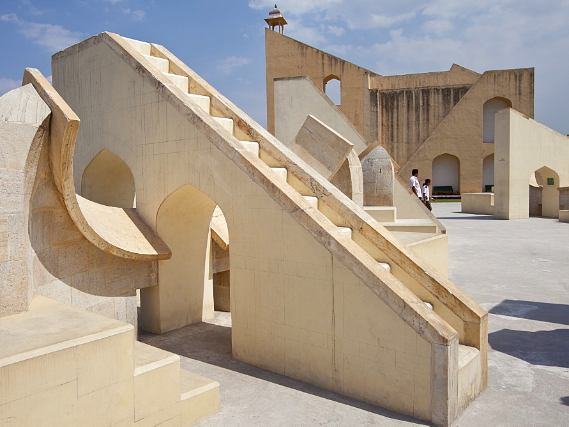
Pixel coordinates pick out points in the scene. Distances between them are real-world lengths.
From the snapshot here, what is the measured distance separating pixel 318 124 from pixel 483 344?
4595 mm

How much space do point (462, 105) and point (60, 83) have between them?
2569cm

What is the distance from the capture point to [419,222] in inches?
425

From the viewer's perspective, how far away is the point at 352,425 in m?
4.10

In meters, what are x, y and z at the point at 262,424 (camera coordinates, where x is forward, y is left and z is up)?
(4.15, 0.20, -1.84)

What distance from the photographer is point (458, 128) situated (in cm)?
2900

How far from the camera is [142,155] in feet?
21.5

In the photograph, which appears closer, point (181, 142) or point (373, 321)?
point (373, 321)

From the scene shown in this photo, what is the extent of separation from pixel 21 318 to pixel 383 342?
3.15 m

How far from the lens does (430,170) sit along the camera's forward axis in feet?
96.7

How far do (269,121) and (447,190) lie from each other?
13.8 meters

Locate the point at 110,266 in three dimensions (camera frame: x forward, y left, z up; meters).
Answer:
(5.87, 2.16, -0.65)

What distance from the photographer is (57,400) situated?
10.8 feet

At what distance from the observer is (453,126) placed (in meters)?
29.1

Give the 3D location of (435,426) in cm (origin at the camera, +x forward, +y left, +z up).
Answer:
(405, -128, -180)

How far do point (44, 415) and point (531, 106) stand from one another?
30.8 metres

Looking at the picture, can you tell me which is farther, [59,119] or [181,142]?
[181,142]

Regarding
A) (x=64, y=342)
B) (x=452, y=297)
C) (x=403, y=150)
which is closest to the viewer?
(x=64, y=342)

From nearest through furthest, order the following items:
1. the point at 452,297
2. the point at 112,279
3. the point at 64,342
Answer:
the point at 64,342
the point at 452,297
the point at 112,279

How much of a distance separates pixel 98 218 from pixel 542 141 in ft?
62.4

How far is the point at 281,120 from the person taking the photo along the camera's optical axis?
19.9m

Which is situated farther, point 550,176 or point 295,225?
point 550,176

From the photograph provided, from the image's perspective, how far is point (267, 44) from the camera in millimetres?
25974
